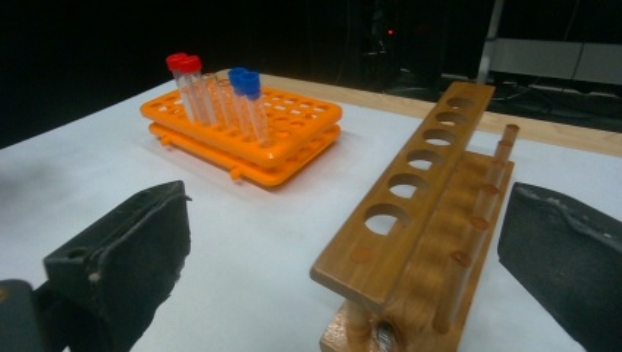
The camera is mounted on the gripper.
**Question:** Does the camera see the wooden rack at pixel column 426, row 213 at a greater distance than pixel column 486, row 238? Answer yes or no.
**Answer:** no

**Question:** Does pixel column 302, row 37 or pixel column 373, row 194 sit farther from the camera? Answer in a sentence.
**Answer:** Pixel column 302, row 37 is the more distant one.

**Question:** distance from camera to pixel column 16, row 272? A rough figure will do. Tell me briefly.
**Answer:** Around 10 inches.

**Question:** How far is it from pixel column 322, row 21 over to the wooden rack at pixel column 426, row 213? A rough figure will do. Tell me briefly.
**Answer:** Somewhere around 59 inches.

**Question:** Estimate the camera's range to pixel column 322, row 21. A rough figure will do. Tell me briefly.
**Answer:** Close to 58 inches.

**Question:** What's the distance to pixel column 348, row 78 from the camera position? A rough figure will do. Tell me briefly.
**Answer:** About 65 inches from the camera.

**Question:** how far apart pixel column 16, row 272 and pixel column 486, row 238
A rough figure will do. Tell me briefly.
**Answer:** approx 15 inches

